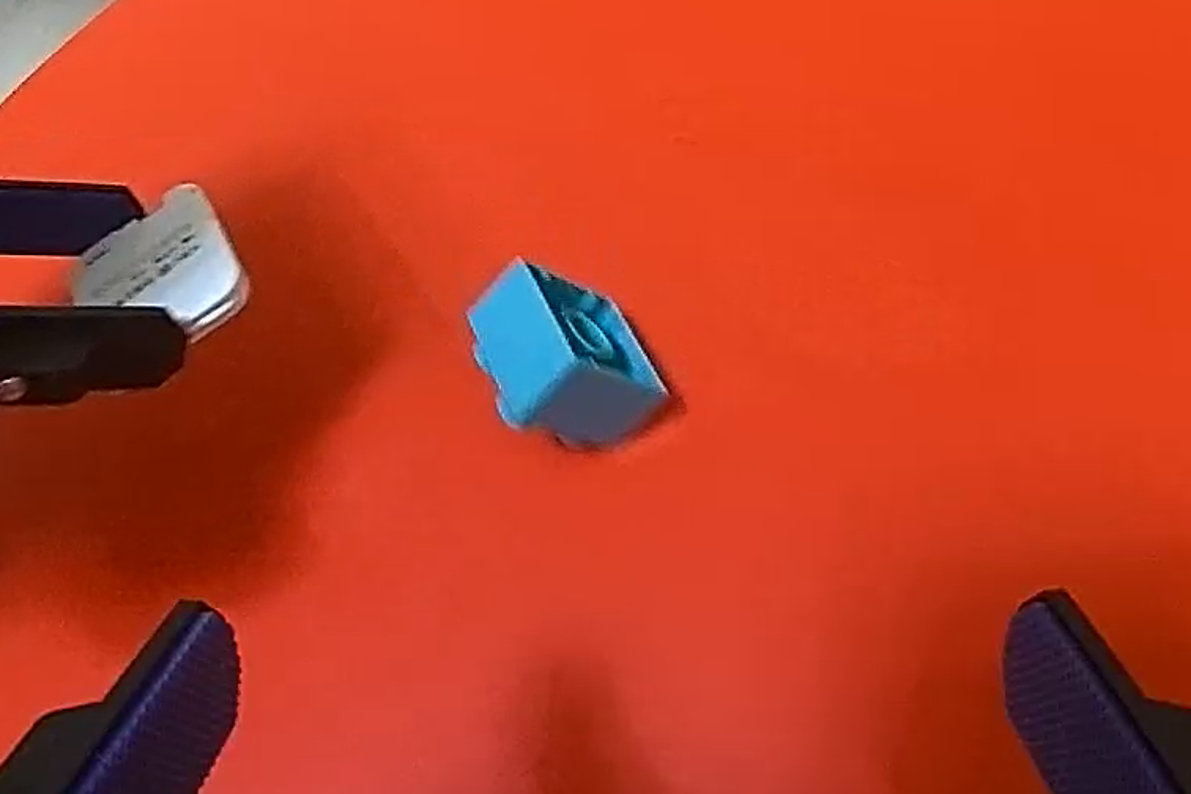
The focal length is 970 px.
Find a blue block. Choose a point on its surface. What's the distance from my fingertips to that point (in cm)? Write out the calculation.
Where the fingertips would meet: pixel (623, 610), depth ≈ 12.9 cm
Blue block: pixel (566, 364), depth ≈ 18.7 cm
Forward = object depth − fingertip depth = 18.7 − 12.9 = 5.8 cm
Right of the fingertips ≈ -1.1 cm
Down from the fingertips ≈ -3.2 cm
Total distance = √(forward² + right² + down²) = √(5.8² + (-1.1)² + (-3.2)²) = 6.7 cm
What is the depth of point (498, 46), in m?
0.311
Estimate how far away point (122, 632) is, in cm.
20.2
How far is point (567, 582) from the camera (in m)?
0.196
